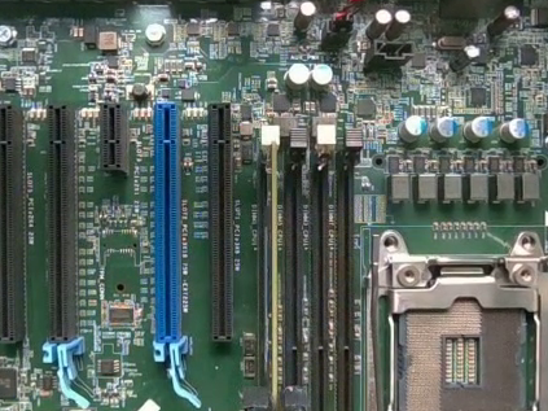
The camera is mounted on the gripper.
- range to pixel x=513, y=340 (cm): 21
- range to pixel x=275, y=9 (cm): 21
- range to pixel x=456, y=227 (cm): 21
